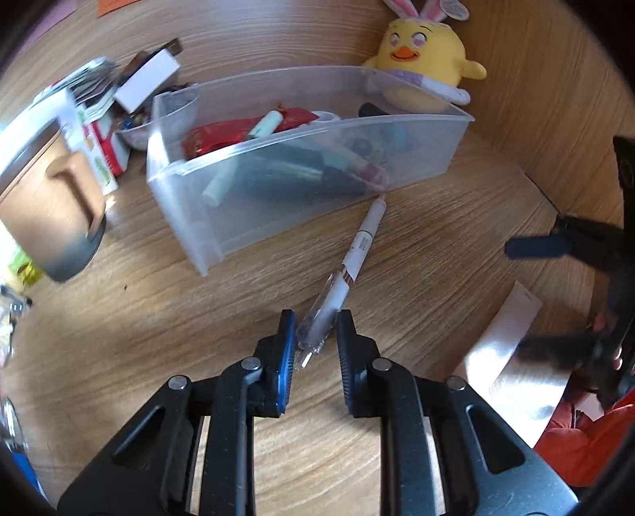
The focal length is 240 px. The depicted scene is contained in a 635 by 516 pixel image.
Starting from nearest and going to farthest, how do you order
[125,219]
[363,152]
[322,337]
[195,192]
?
[195,192] → [322,337] → [363,152] → [125,219]

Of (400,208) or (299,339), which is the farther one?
(400,208)

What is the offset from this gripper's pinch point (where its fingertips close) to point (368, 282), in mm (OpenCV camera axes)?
(32, -19, 19)

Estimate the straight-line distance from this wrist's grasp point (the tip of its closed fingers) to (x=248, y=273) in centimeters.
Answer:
5.2

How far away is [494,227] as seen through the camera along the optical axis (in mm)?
190

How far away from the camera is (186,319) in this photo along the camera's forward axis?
0.13 meters

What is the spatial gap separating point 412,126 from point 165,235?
0.20 metres

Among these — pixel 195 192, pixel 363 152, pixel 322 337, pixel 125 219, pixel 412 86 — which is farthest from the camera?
pixel 412 86

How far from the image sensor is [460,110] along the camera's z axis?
0.18m

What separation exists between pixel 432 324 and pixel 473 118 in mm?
193

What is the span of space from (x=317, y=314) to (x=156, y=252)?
0.12 metres

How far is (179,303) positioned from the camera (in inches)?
5.15

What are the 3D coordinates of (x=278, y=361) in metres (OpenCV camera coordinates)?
(-0.014, 0.038, 0.082)

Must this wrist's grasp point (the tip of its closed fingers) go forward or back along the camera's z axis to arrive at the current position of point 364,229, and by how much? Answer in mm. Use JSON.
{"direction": "forward", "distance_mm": 36}

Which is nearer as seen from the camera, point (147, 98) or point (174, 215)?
point (174, 215)

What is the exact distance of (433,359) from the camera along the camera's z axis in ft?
0.40

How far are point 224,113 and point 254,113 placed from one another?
0.03 metres

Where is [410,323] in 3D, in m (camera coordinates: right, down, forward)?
(0.055, 0.040, 0.134)

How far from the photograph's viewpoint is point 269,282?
0.474ft

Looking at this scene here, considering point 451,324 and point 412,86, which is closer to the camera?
point 451,324

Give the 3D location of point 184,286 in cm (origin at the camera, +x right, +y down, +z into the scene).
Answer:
(-8.5, 1.9, 13.8)

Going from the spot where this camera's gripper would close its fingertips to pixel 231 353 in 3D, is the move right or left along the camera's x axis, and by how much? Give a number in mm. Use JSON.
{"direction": "left", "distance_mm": 46}

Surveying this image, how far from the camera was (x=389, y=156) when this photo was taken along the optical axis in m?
0.16

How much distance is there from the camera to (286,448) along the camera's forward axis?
91 mm

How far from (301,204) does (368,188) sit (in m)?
0.06

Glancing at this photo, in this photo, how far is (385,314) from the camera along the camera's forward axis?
137 mm

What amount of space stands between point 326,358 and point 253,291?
5.8 centimetres
